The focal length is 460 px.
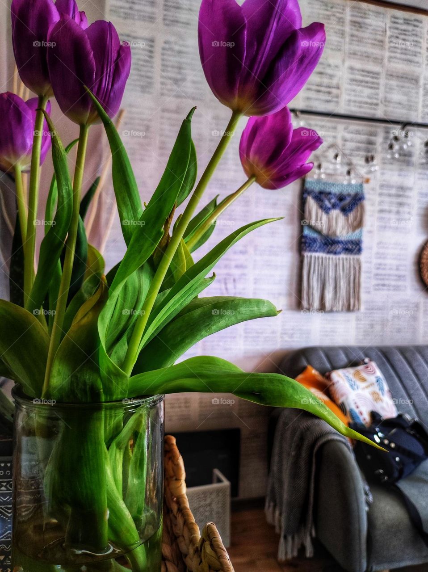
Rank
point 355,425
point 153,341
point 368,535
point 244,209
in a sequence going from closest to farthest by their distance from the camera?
point 153,341, point 368,535, point 355,425, point 244,209

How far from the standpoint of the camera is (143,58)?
2.04 m

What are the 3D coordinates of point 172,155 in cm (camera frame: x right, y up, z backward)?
(-3, 10, -35)

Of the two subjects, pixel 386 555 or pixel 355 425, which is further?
pixel 355 425

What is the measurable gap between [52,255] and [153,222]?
0.34 ft

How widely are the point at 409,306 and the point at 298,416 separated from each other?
1.15 m

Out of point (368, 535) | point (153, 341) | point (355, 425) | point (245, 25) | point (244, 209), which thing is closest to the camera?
point (245, 25)

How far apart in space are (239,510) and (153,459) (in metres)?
2.09

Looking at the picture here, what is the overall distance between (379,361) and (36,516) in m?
2.20

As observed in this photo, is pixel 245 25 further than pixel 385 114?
No

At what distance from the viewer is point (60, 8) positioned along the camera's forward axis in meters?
0.38

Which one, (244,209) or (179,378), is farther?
(244,209)

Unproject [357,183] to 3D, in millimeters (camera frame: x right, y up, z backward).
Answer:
(757, 542, -2416)

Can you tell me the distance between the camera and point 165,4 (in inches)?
80.7

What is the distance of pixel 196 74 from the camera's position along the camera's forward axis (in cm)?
213

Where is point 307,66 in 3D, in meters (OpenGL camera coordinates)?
(0.07, 0.16, -0.33)

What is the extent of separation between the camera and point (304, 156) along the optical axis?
1.36 feet

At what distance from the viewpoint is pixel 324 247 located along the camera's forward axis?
93.0 inches

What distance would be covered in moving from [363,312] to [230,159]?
1091mm

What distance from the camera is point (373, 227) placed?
2484mm

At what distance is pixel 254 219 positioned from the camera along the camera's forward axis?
2.30m

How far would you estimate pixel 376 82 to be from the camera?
96.5 inches

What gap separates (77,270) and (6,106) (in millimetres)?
163
